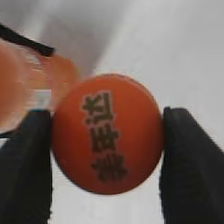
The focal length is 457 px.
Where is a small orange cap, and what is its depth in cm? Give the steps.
Pixel: (107, 134)
Endpoints: (107, 74), (107, 194)
Apparent size = 194 - 74 = 120 px
True size ≈ 3.0 cm
Depth = focal length * true size / apparent size = 457 * 3.0 / 120 = 11.4 cm
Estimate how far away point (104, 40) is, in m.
0.42
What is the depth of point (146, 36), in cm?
41.5
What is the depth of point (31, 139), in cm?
9.9
